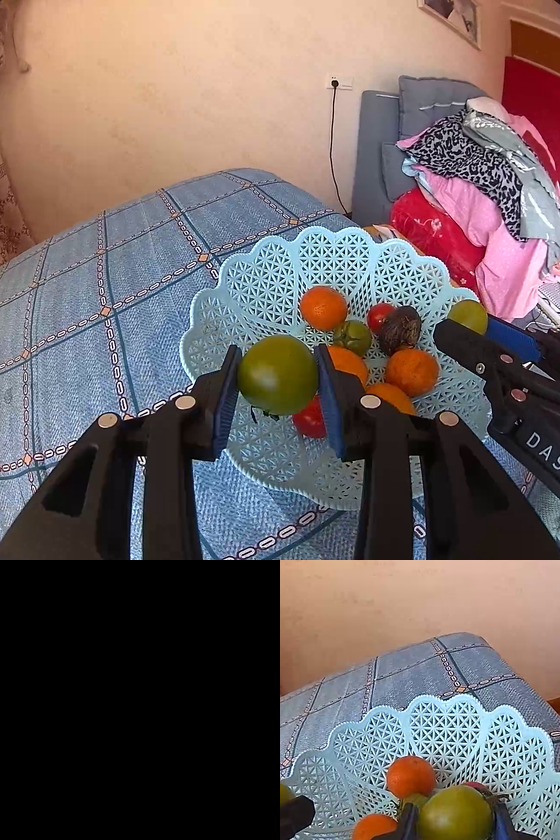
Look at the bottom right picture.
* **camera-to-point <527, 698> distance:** 0.302 metres
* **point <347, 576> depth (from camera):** 1.068 metres
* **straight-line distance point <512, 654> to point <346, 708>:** 1.011 metres
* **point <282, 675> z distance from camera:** 1.242 metres
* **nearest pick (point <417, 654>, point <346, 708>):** Point <346, 708>
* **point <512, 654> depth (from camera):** 1.252 metres
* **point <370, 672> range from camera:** 0.519 metres
